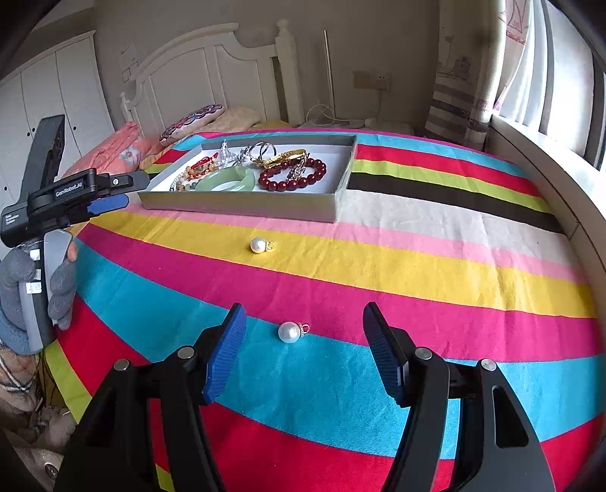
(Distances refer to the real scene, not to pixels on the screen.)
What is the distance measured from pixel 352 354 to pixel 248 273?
0.330 ft

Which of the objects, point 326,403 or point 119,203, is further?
point 119,203

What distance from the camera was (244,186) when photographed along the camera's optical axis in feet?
0.820

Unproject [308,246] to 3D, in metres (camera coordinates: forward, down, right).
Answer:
(0.195, -0.003, 0.003)

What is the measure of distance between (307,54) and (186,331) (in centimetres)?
116.8

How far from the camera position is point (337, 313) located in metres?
0.148

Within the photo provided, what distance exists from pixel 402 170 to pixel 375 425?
284 mm

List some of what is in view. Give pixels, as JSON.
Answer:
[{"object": "grey knitted glove", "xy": [61, 295]}]

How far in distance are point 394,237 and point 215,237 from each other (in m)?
0.168

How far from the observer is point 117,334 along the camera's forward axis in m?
0.145

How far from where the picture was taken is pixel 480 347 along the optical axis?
11.1 cm

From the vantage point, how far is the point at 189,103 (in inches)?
43.21

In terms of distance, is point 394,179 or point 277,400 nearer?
point 277,400

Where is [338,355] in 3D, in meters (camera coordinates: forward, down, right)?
(0.127, 0.063, 0.020)

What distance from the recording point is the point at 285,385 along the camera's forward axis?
118 mm

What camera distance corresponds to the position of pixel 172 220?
0.254m

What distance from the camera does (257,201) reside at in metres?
0.215

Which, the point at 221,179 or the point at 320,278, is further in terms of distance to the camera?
the point at 221,179
